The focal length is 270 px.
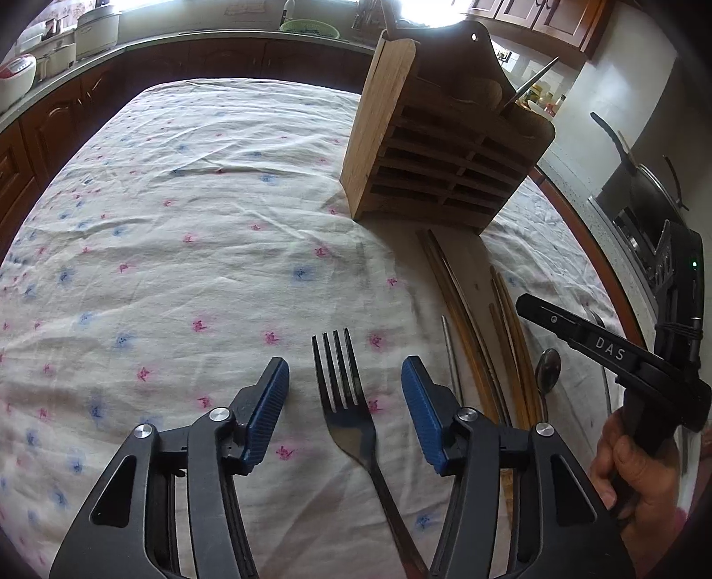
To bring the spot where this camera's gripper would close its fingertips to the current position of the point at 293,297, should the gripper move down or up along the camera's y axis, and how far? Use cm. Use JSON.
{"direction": "up", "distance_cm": 3.2}

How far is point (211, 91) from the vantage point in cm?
29.8

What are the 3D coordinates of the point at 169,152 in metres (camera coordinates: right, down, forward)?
(-0.162, -0.131, 0.195)

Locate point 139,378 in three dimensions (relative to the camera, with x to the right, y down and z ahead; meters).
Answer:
(-0.097, 0.041, 0.100)

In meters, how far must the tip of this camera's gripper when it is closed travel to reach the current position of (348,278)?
0.056

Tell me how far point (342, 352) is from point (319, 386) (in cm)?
2.2

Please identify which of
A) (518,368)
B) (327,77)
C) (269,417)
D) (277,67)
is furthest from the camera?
(327,77)

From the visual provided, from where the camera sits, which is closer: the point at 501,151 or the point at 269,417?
the point at 269,417

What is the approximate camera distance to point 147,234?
0.469ft

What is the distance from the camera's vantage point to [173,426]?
0.095 meters

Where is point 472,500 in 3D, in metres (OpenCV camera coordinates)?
(0.029, 0.047, 0.043)

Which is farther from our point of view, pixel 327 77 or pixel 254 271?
pixel 327 77

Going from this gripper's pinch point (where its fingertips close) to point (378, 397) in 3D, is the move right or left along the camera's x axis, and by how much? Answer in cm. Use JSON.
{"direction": "right", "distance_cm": 1.8}

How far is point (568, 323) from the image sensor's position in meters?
0.133

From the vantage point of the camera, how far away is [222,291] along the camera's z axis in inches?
5.45

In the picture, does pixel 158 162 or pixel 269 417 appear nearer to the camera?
pixel 269 417

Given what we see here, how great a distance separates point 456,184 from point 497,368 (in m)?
0.138

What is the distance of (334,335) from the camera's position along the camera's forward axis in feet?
0.470

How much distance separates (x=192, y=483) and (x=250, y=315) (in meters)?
0.097

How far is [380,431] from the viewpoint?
0.121m

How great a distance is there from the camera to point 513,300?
20.4 centimetres

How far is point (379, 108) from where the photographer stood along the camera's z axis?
14.6 centimetres

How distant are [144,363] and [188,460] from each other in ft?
0.248

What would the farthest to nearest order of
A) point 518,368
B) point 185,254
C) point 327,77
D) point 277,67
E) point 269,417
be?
point 327,77 > point 277,67 > point 518,368 > point 185,254 > point 269,417

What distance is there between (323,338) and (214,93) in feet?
1.282

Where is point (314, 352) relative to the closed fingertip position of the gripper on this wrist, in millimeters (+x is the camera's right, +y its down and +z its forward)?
(-14, -4, 5)

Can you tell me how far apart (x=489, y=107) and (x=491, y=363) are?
17.1 cm
